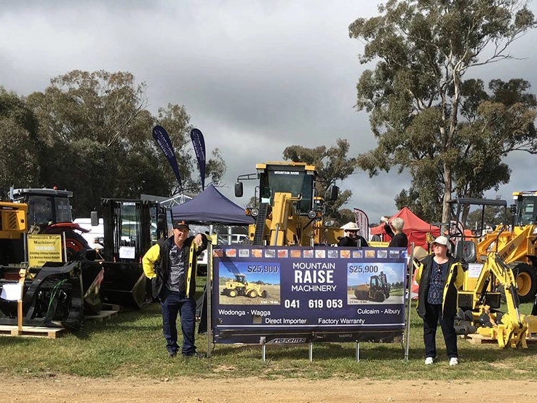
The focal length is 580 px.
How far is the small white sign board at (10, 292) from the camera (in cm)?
889.8
